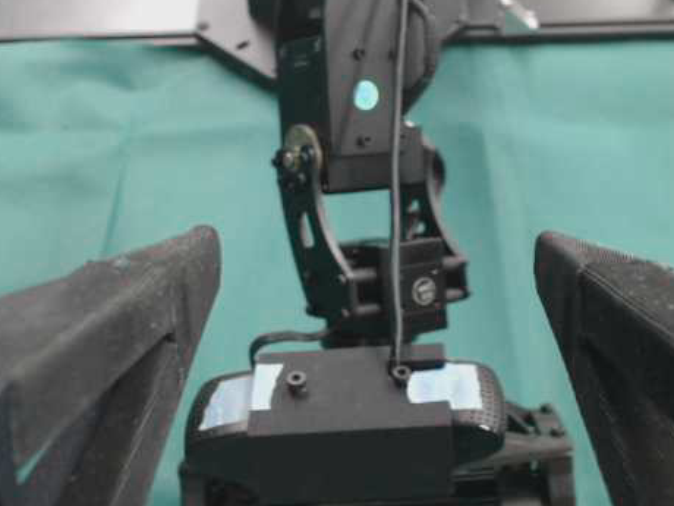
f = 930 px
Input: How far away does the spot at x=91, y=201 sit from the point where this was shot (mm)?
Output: It's roughly 595 mm from the lens.
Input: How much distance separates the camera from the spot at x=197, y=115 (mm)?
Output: Approximately 641 mm.
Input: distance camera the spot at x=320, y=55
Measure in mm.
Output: Close to 310 mm.
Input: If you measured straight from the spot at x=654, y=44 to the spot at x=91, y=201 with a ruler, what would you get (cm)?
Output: I'd say 41.4 cm.
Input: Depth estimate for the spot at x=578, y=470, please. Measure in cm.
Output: Maybe 47.0 cm.
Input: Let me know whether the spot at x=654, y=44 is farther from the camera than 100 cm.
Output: No
